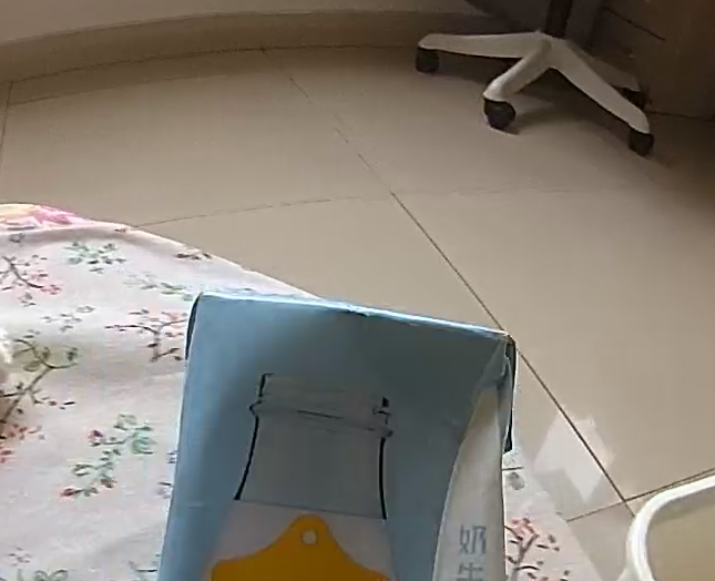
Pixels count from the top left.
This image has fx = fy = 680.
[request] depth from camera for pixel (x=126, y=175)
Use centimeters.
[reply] Approximately 103.9 centimetres.
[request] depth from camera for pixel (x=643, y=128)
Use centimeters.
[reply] Approximately 133.7 centimetres.
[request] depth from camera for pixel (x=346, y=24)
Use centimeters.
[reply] Approximately 161.4 centimetres.
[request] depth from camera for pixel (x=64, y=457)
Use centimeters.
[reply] Approximately 28.1 centimetres.
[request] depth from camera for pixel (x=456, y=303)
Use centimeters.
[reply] Approximately 84.7 centimetres.
